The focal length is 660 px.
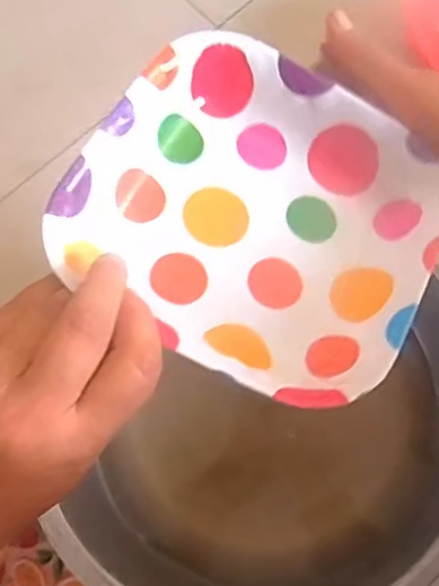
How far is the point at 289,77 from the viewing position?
36.1 cm

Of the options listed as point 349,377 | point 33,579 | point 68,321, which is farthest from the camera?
point 33,579

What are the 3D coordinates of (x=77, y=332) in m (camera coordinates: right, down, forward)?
(-0.052, 0.015, 0.251)

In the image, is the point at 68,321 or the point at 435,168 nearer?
the point at 68,321

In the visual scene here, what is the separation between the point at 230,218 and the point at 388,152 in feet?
0.32

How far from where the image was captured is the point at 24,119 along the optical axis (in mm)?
753

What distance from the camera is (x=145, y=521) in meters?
0.62

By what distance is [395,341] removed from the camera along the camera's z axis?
30.2 centimetres

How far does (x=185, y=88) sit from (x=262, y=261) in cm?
10.1

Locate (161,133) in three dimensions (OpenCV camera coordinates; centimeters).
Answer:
(-2.9, -8.3, 35.2)

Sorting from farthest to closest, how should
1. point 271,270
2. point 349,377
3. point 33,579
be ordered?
point 33,579
point 271,270
point 349,377

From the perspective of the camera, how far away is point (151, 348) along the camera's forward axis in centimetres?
26.3

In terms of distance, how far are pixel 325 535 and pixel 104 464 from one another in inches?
8.88

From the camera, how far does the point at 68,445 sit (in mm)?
251

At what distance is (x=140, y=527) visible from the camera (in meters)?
0.62

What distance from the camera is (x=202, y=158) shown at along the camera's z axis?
36.0 centimetres

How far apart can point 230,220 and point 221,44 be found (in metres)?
0.10

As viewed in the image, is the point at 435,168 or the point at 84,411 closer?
the point at 84,411

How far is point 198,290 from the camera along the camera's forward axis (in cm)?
32.8

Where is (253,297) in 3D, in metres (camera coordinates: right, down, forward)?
(0.018, 0.003, 0.331)

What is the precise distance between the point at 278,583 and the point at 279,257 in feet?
1.34

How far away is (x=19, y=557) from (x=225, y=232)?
454 mm

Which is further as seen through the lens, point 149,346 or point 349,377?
point 349,377
